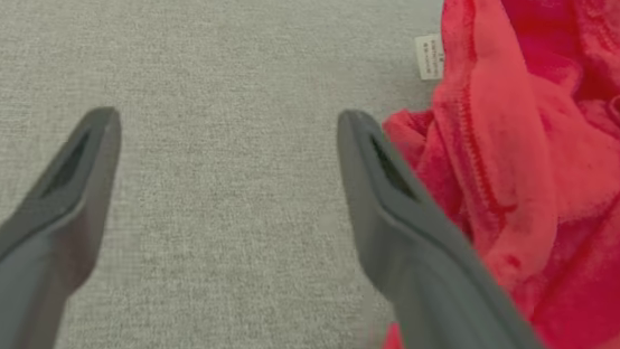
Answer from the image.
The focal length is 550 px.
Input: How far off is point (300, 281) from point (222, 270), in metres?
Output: 0.030 metres
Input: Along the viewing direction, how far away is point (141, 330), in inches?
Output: 7.3 inches
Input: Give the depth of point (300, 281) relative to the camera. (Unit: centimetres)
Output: 21.4 centimetres
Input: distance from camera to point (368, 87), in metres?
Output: 0.315 metres
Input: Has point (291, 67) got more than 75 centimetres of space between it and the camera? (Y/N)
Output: N
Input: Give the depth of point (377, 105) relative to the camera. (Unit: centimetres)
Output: 30.3 centimetres
